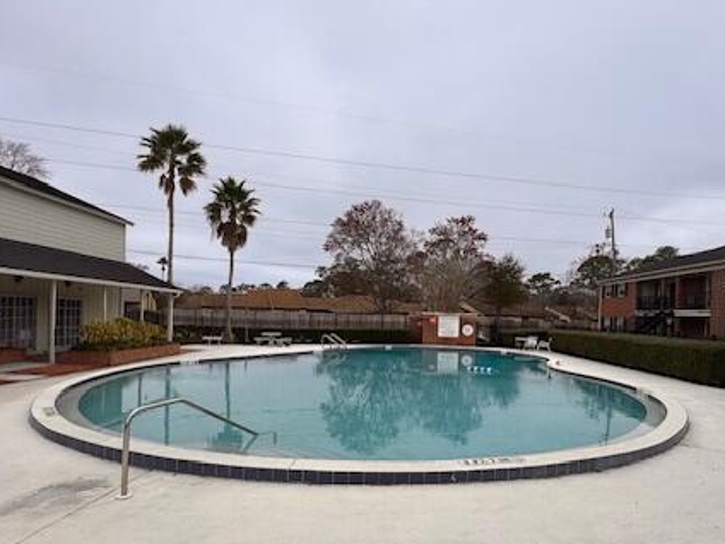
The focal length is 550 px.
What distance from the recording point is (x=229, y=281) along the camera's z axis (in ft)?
96.1

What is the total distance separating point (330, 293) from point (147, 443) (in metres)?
48.4

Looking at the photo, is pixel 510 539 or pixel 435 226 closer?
pixel 510 539

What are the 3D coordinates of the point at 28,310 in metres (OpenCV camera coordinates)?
(-11.37, 1.39, 19.50)

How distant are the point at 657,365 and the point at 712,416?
27.5ft

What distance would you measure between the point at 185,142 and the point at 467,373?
17.4 m

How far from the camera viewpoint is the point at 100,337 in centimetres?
1769

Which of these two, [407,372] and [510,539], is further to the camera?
[407,372]

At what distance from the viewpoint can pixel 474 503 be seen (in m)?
5.35

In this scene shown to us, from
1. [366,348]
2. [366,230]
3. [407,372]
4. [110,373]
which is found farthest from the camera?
[366,230]

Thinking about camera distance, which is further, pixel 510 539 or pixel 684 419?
pixel 684 419

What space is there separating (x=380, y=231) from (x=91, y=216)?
77.1ft

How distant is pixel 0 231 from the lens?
18.3 m

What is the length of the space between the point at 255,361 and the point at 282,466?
15590 mm

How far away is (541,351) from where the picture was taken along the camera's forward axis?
2885 centimetres

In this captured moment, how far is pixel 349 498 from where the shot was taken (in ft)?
18.1

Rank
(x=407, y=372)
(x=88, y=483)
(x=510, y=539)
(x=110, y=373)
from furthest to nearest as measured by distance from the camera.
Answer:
(x=407, y=372) → (x=110, y=373) → (x=88, y=483) → (x=510, y=539)

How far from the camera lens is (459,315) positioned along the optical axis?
31.4 meters

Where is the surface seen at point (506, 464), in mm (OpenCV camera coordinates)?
(1698, 2261, 6211)

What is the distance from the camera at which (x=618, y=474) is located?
250 inches

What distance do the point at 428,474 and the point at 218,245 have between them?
83.7 ft

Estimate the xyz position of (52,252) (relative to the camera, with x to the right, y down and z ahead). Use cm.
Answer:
(-1059, -59, 1972)

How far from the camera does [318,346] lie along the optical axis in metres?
27.8
